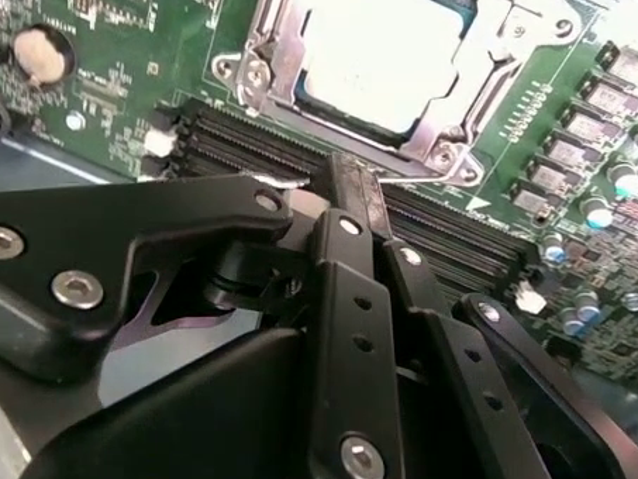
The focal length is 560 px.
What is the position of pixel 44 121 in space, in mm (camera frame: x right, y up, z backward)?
(-113, 49, -224)

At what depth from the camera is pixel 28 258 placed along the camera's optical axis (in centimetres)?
7.3

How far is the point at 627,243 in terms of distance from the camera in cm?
20.6

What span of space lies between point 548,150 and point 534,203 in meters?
0.020

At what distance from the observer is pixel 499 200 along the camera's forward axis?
20.6 cm

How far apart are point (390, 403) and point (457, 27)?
0.128m

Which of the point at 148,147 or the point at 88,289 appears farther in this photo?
the point at 148,147

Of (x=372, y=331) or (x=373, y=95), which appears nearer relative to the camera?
(x=372, y=331)

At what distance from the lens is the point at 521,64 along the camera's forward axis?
172mm

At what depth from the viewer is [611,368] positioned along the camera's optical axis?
0.244 metres

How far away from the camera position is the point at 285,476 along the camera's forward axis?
0.067 meters

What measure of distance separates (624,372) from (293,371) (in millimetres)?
213

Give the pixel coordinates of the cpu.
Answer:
(380,30)

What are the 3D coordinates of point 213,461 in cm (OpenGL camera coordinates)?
(-1.2, -2.6, -6.5)

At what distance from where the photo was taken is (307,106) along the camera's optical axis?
192mm

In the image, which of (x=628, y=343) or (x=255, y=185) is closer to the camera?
(x=255, y=185)

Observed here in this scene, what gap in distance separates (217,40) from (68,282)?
0.138 meters

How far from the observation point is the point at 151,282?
0.321 ft
